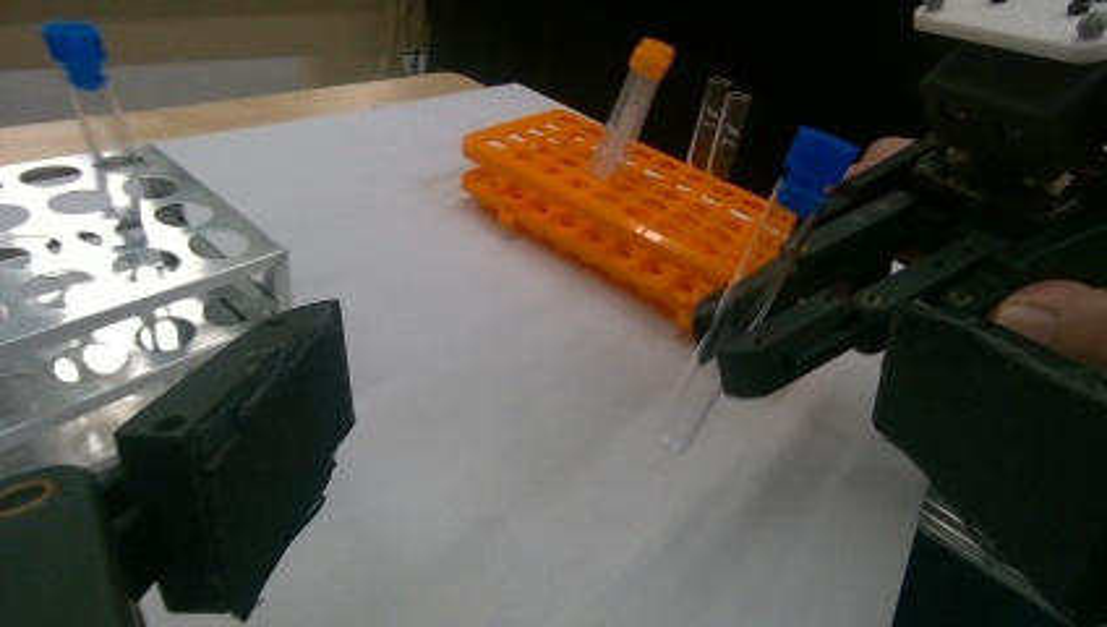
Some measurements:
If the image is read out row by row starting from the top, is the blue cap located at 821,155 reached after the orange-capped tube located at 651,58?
Yes

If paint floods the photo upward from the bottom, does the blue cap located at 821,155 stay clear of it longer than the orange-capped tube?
No

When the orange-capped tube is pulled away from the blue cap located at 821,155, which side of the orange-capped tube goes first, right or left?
Left

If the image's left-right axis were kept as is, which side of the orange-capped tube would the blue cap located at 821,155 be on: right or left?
Right

